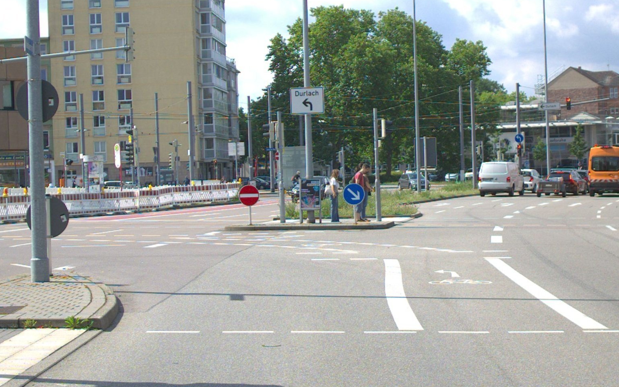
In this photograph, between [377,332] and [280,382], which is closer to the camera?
[280,382]

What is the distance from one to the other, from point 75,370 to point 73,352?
0.98 m

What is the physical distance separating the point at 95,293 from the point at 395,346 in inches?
210

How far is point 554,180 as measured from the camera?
248 feet

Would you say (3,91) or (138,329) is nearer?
(138,329)

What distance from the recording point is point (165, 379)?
10.6m

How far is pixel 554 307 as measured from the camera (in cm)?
1619

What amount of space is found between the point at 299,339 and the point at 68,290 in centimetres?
516

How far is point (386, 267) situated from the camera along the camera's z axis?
23097 millimetres

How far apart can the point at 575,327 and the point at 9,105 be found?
170 ft

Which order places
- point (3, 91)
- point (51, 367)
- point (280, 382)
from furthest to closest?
point (3, 91) > point (51, 367) > point (280, 382)

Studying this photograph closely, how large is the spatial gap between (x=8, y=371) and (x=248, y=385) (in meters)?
2.01

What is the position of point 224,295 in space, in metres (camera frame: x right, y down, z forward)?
(-1.11, 1.32, 18.09)

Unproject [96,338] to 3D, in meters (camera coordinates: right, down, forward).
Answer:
(-2.03, 1.36, 13.12)

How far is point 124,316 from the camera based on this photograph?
14761mm

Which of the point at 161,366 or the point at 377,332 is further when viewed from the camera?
the point at 377,332

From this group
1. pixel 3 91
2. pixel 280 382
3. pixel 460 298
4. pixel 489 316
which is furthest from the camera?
pixel 3 91

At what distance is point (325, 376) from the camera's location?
10.7 m

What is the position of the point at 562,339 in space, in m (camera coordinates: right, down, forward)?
(2.39, 1.37, 13.14)

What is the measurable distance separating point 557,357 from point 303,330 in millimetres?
3000

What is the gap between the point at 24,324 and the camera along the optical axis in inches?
537

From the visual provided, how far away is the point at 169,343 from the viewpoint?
42.2 ft

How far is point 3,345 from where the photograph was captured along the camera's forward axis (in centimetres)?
1254
